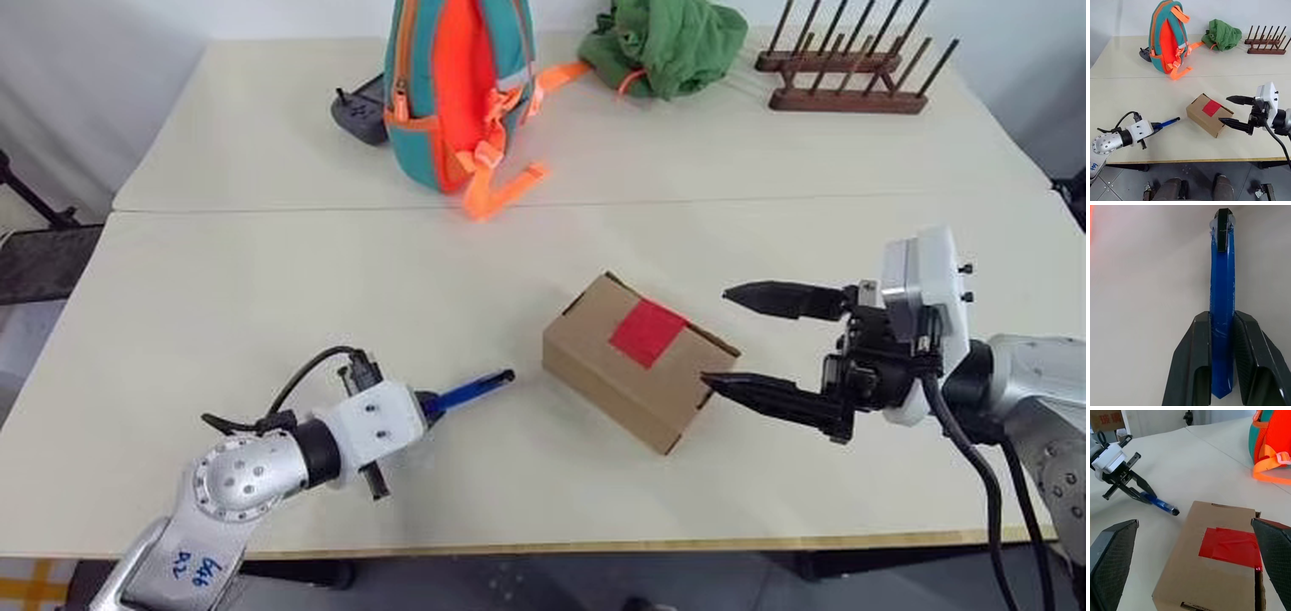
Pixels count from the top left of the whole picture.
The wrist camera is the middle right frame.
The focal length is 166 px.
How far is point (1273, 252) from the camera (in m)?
0.096
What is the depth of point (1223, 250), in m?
0.098
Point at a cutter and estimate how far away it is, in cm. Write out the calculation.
Location: (1222, 301)
Edge pixels: (1209, 303), (1234, 303)
Size in the image = 1234 - 1209 = 25 px
Physical size ≈ 1.4 cm
Distance from the camera = focal length · physical size / size in the image = 166 · 1.4 / 25 = 9.3 cm
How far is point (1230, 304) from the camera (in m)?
0.093
